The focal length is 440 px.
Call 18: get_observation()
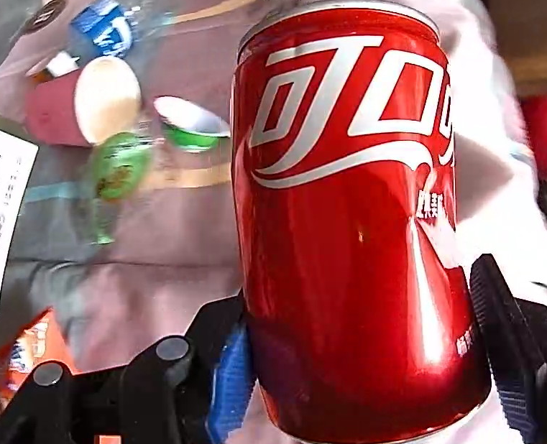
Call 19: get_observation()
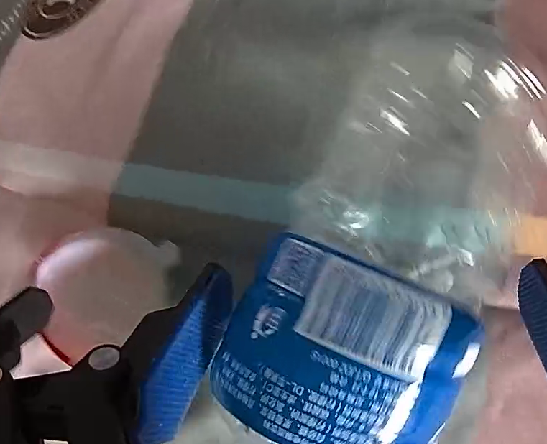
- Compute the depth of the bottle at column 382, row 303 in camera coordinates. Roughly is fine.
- around 0.09 meters
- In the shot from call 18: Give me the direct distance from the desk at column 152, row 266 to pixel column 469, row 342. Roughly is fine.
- around 0.22 meters
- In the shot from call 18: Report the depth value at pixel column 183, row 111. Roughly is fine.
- around 0.32 meters
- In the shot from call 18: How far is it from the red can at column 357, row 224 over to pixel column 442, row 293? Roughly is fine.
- around 0.02 meters
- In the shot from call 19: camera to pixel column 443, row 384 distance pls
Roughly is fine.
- around 0.09 meters
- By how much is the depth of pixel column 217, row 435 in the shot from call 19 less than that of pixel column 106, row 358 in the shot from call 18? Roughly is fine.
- 0.10 meters
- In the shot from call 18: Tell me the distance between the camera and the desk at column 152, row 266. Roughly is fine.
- around 0.27 meters
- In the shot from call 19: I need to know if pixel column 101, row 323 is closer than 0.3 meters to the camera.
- yes
